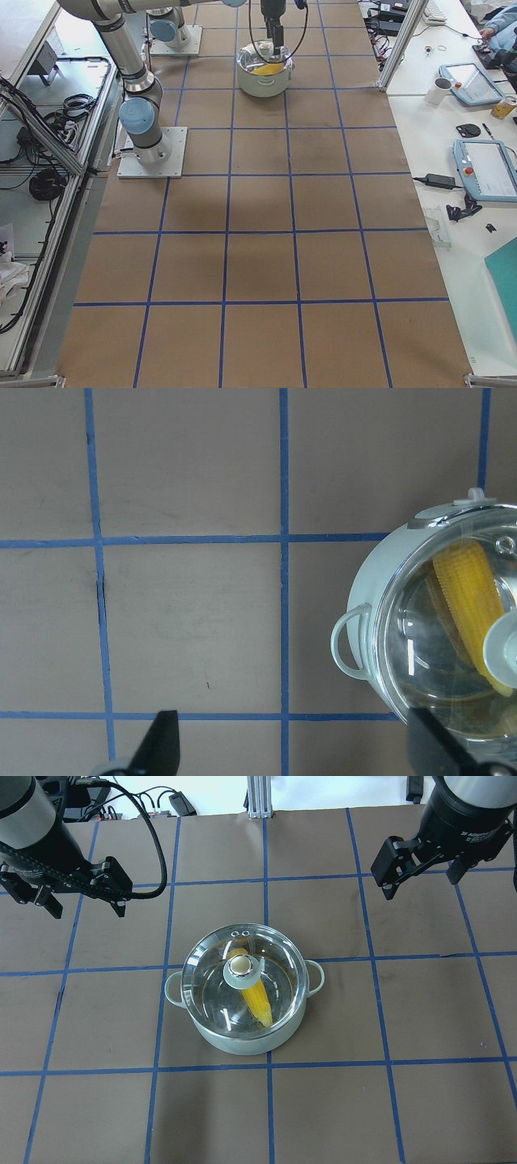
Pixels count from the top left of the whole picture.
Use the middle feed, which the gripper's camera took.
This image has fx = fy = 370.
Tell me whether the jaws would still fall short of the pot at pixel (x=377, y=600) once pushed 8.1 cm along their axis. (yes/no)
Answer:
yes
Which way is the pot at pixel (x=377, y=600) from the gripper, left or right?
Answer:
With the gripper as reference, the pot at pixel (x=377, y=600) sits to the right.
